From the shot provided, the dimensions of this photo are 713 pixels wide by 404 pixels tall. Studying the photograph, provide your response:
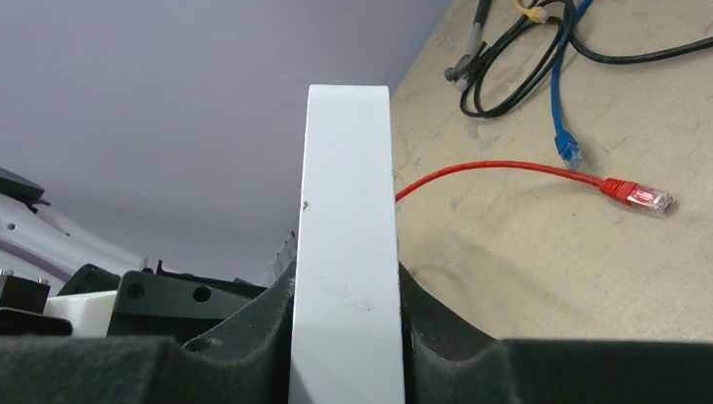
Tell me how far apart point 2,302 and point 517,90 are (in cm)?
42.6

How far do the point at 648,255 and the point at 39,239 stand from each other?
444 mm

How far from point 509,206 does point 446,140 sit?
16.6cm

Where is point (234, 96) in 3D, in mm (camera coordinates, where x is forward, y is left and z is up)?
(704, 201, 173)

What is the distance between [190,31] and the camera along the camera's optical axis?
0.662 metres

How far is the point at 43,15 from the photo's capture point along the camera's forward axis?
1.975 ft

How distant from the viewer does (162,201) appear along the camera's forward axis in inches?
28.29

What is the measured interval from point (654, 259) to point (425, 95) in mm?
431

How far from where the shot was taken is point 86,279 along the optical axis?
27.0 cm

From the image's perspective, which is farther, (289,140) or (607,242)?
(289,140)

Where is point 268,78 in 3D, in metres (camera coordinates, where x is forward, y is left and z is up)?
(0.711, 0.146, 0.204)

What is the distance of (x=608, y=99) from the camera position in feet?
1.112

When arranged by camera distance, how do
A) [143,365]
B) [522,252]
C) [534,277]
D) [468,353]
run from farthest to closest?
[522,252]
[534,277]
[468,353]
[143,365]

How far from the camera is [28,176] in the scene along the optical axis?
652 millimetres

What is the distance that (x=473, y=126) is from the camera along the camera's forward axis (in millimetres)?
481

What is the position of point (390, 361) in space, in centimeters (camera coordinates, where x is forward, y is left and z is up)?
(8.2, -0.7, -3.1)

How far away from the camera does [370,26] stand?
0.733m

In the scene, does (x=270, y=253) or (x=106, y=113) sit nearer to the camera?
(x=106, y=113)

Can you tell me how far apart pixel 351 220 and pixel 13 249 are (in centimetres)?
36.3

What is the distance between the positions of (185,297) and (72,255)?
21.2 cm

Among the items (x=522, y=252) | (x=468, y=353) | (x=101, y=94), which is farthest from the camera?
(x=101, y=94)

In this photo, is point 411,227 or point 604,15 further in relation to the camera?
point 411,227

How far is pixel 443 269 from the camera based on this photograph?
40.4cm
